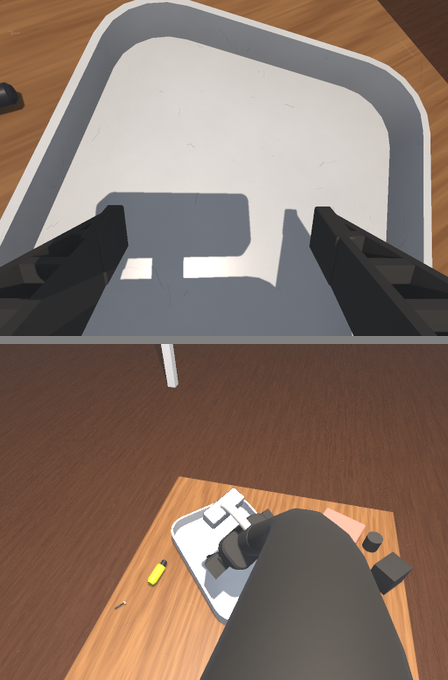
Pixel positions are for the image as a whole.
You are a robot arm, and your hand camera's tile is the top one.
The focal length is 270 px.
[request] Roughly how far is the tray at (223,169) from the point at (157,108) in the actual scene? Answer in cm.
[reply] 5.1
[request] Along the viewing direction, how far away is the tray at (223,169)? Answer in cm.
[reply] 14.8
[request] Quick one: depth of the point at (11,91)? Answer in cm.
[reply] 13.5
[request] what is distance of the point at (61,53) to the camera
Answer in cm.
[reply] 15.7
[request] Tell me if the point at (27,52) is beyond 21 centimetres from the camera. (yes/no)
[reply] No
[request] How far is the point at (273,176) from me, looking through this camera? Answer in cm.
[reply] 15.2
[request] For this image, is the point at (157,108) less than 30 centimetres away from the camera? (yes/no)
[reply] Yes
